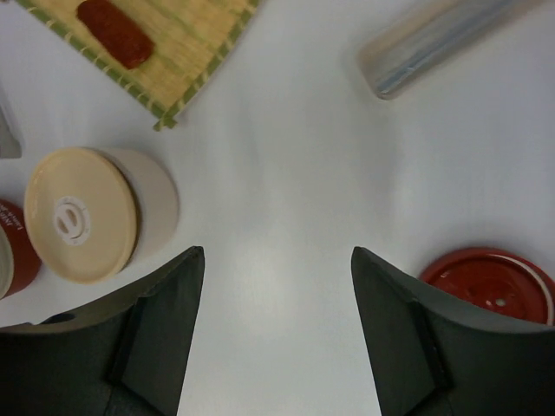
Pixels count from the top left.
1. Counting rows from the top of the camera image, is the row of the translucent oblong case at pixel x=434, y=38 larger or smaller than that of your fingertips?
smaller
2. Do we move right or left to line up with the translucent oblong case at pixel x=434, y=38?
right
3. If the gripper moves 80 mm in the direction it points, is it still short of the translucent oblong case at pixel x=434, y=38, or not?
yep
